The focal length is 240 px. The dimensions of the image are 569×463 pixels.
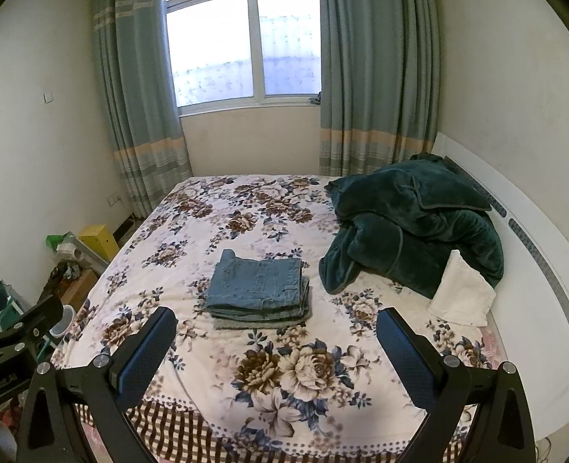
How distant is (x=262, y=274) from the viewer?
0.73m

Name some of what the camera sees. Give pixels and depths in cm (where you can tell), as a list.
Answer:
- white pillow (463, 291): 72.5 cm
- white headboard (543, 256)

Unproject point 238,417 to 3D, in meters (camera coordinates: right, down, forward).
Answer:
(-0.119, 0.500, 0.492)

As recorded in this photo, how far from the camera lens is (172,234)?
3.925 ft

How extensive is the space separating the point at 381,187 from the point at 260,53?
1433 millimetres

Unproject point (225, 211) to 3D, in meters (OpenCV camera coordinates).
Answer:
(-0.335, -0.114, 1.341)

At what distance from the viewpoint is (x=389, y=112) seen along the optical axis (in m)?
1.42

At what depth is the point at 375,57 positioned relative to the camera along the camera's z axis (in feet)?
3.99

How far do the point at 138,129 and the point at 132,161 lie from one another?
1.002 feet

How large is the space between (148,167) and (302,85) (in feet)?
4.81

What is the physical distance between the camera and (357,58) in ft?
4.10

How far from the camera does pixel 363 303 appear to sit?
0.80 meters

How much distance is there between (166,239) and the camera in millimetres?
1159

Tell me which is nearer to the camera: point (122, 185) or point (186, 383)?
point (186, 383)

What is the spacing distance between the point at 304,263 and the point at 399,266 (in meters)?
0.39

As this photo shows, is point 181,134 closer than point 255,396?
No

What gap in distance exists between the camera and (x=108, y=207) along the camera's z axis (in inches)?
70.34

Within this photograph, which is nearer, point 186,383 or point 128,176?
point 186,383
